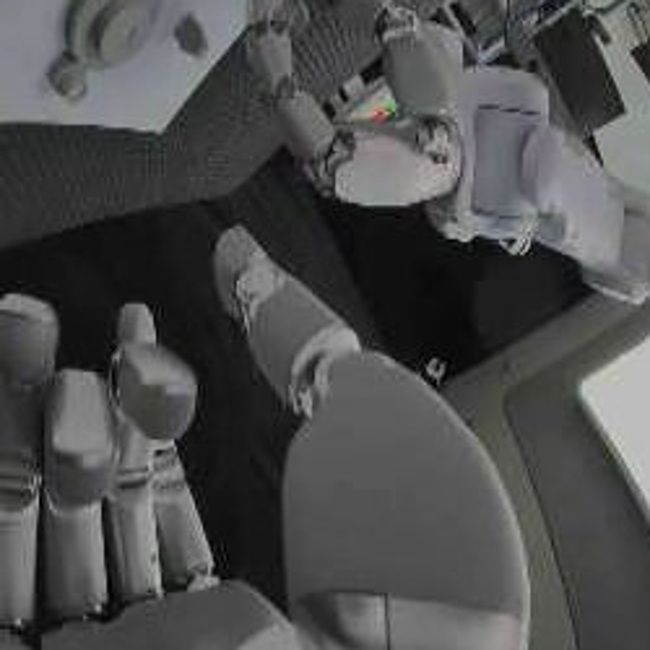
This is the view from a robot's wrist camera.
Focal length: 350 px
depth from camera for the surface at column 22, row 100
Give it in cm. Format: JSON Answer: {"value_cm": 14.2}
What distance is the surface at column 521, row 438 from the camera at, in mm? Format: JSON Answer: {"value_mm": 2082}
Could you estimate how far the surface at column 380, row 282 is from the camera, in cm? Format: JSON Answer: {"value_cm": 287.8}
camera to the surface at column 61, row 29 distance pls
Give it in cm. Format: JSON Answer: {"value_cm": 13.2}
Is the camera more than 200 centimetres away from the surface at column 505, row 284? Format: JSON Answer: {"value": true}
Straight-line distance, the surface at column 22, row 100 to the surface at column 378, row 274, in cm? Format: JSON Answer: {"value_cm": 281.3}
